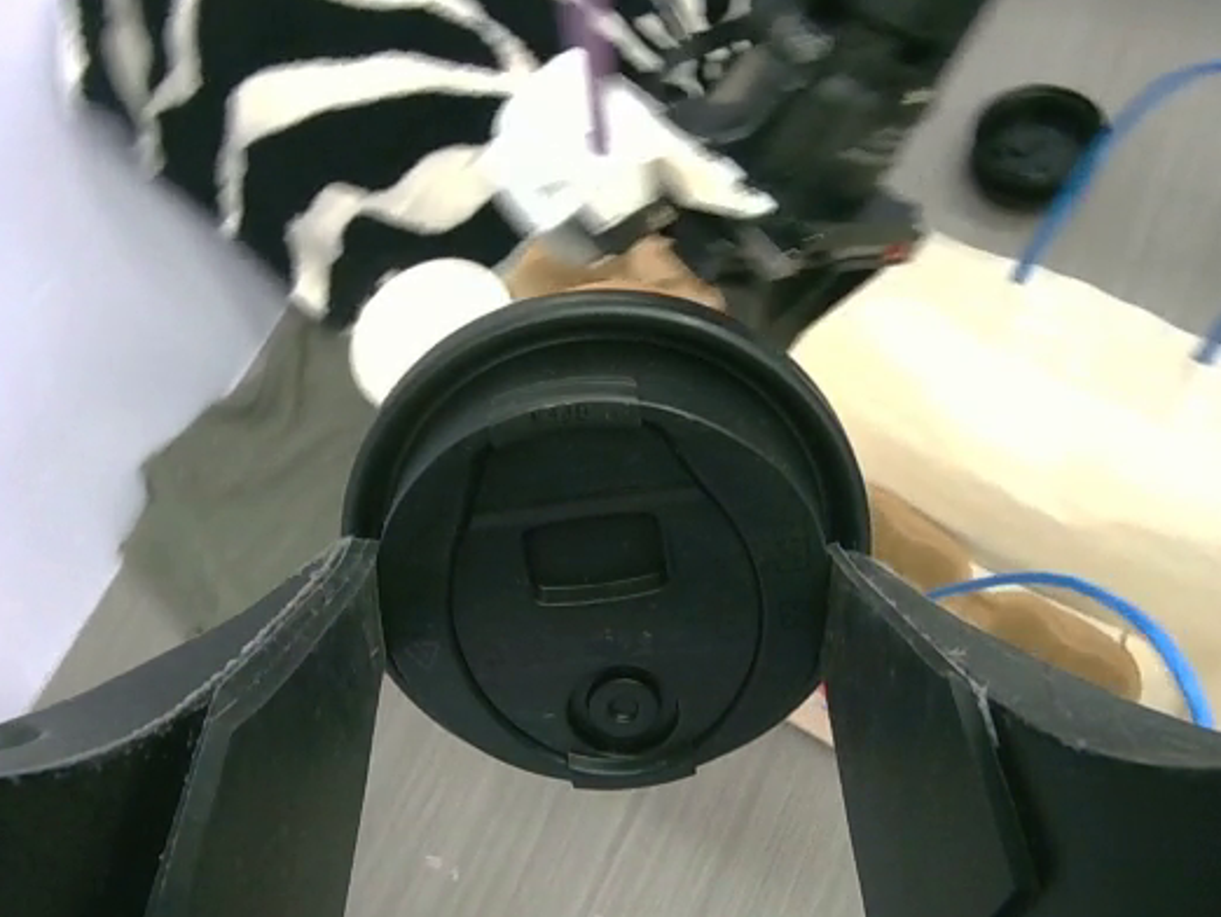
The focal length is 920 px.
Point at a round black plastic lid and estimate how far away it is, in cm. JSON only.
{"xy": [604, 487], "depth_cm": 13.1}
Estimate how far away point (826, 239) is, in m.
0.298
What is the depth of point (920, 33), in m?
0.263
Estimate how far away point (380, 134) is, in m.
0.618
